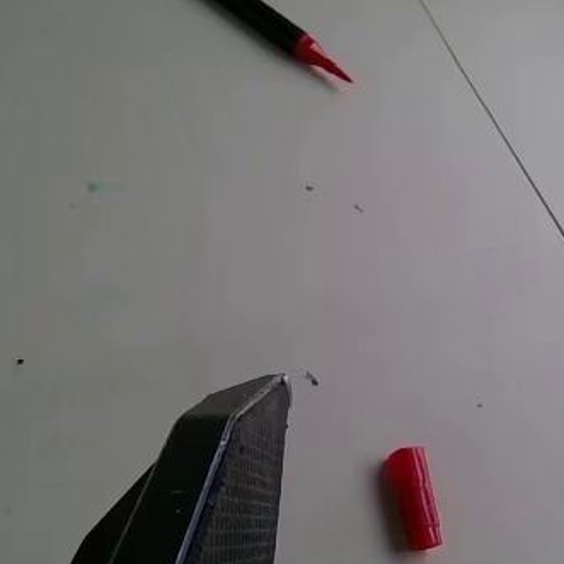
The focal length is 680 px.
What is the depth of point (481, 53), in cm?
35.3
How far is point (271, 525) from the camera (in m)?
0.089
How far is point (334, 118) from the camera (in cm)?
28.4
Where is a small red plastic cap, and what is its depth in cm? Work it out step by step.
Pixel: (406, 467)
Endpoints: (403, 448), (425, 550)
Span in the image = sqrt((425 - 403)**2 + (550 - 448)**2) = 104 px
Physical span ~ 3.2 cm
Distance = focal length * physical span / span in the image = 680 * 3.2 / 104 = 20.9 cm
